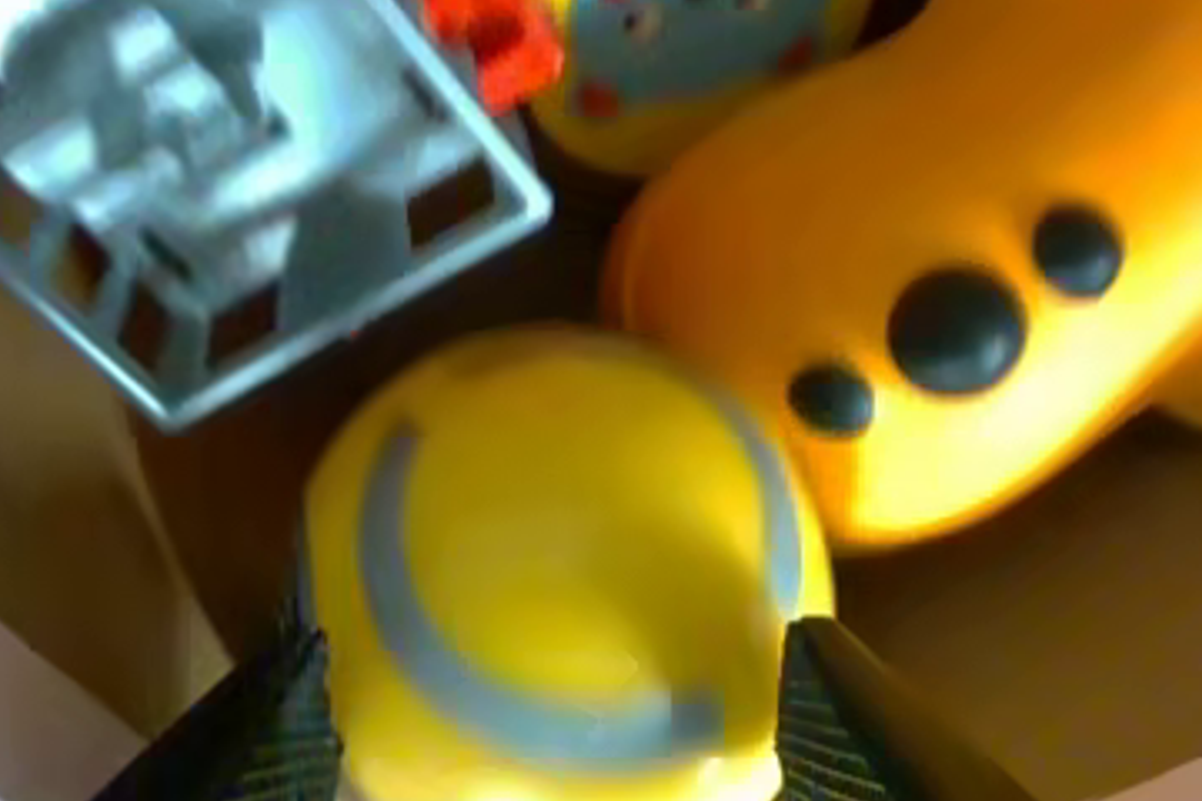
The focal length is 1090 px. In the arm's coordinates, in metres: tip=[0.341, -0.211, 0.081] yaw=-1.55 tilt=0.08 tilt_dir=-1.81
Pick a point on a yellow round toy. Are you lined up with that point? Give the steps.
Yellow round toy: pixel (559, 525)
Going straight down, the gripper lands at: (557, 675)
Offset right in the image ≈ 0.000 m
Offset up in the image ≈ 0.012 m
Image right, in the arm's axes = (cos(yaw), sin(yaw)) = (cos(-1.55), sin(-1.55)) = (0.021, -1.000)
Image up, in the arm's axes = (-sin(yaw), cos(yaw)) = (1.000, 0.021)
Move = offset right * image right + offset up * image up = 0.000 * (0.021, -1.000) + 0.012 * (1.000, 0.021) = (0.012, 0.000) m
New position = tip + move = (0.341, -0.211) + (0.012, 0.000) = (0.353, -0.211) m
Length of the move = sqrt(0.012^2 + 0.000^2) = 0.012 m
Lined up (within 0.02 m)? 0.012 < 0.02, so yes
